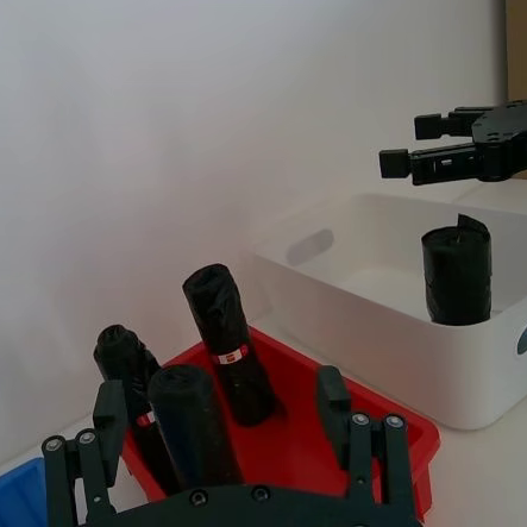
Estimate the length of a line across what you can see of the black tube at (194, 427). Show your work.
Real size: about 3.7 cm
Endpoints: (163, 437), (222, 419)
Apparent size = sqrt((222 - 163)^2 + (437 - 419)^2) = 62 px
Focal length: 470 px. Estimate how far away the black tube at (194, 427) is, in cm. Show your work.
Depth = focal length * real size / apparent size = 470 * 3.7 / 62 = 28.0 cm
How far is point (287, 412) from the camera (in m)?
0.451
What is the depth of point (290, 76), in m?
0.605
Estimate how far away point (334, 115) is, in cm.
65.1
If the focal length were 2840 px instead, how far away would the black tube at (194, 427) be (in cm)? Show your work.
Depth = focal length * real size / apparent size = 2840 * 3.7 / 62 = 169.5 cm
